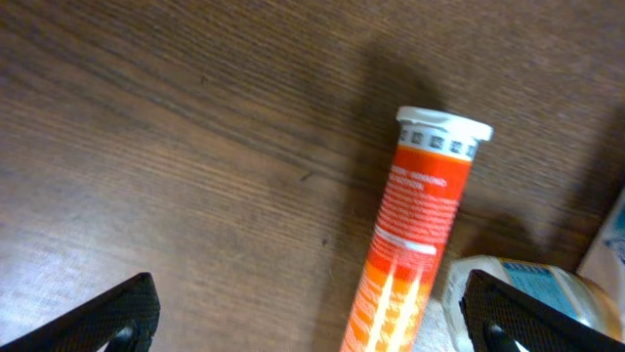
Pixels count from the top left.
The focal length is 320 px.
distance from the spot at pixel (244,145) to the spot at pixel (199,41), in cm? Roughly 4.6 cm in a straight line.
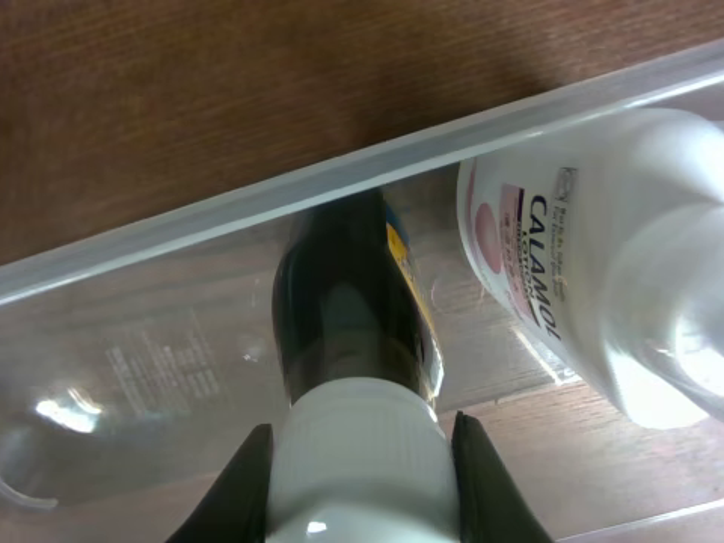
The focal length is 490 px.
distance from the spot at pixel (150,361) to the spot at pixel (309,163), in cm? Roughly 10.7 cm in a straight line.
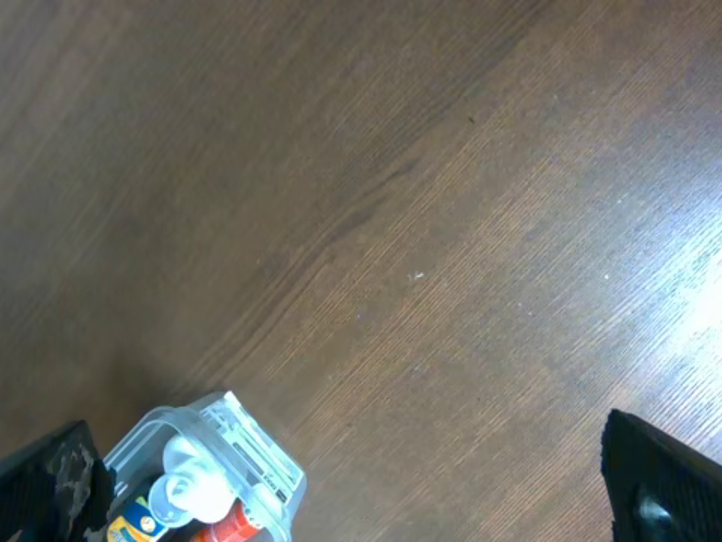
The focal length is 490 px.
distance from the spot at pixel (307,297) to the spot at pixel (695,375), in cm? Roughly 28.8 cm in a straight line.
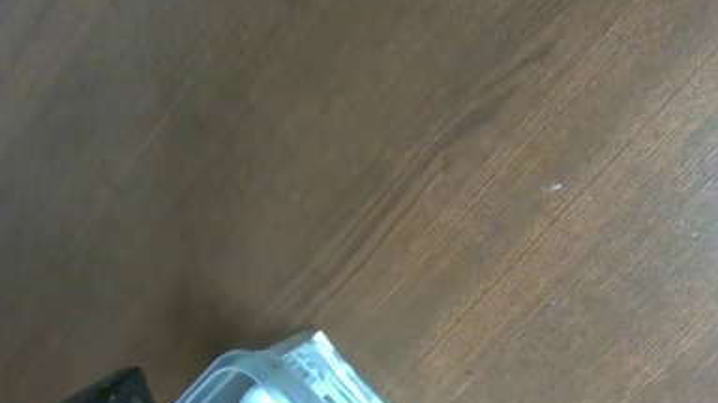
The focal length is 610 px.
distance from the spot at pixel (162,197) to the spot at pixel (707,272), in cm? Roughly 37.4 cm in a straight line.
